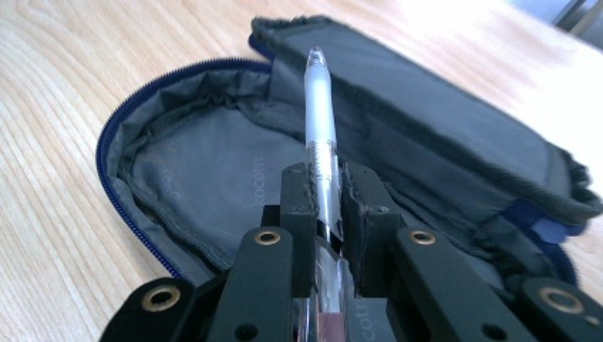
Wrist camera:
Compute the depth of point (596, 93) in camera coordinates. Round it. Spell it out.
Twenty-four centimetres
Check whether the distance from the camera to point (303, 225) is below 12 centimetres. Reply YES or NO.
YES
how far away is point (435, 217) from the camera in this shot
Round it. Spell it out.
Seventeen centimetres
Camera distance of point (283, 166)? Round it. Spell it out.
Nineteen centimetres
Which is the more distant of point (508, 248) and point (326, 184)?
Point (508, 248)
Distance of point (548, 193) from the lens? Round it. Spell it out.
Thirteen centimetres
Distance from point (435, 217) to point (303, 225)? Round it. Spell it out.
Twelve centimetres
